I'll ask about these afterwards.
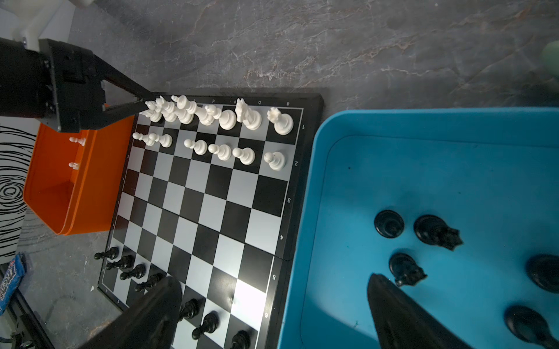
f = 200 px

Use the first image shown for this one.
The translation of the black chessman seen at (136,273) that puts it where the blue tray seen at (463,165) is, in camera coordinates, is 12in to the right, 5in up and 4in back.
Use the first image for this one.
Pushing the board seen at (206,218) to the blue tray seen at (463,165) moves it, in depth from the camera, closer
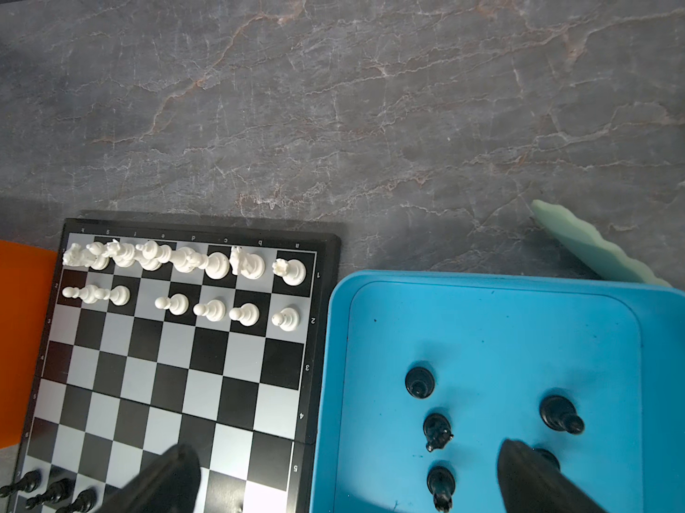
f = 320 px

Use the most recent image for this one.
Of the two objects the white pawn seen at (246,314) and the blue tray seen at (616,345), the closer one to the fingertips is the white pawn.
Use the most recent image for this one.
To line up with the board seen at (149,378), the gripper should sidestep left.
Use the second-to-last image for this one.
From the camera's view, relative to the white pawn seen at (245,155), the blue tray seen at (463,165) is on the right.
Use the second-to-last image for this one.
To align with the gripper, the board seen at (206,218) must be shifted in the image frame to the right.
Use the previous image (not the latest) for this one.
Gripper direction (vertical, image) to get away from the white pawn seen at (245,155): down.
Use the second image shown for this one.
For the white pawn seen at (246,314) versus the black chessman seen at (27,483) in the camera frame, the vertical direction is up.
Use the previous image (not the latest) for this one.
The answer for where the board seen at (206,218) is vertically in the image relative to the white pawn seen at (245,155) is down.
